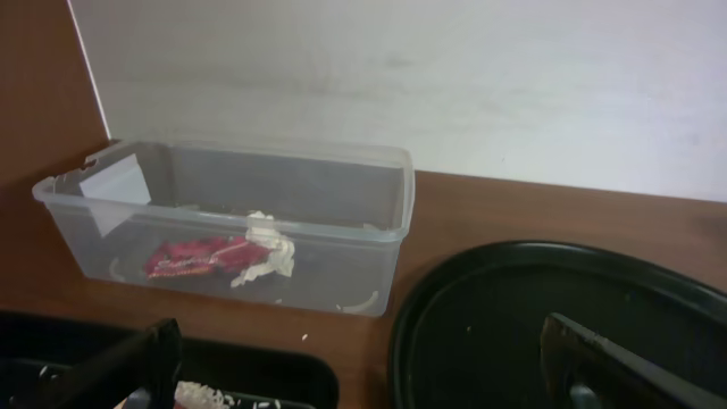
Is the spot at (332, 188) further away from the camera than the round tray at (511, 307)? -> yes
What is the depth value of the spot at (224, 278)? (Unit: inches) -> 13.0 inches
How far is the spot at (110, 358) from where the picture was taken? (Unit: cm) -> 7.0 centimetres
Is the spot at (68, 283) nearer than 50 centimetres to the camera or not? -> yes
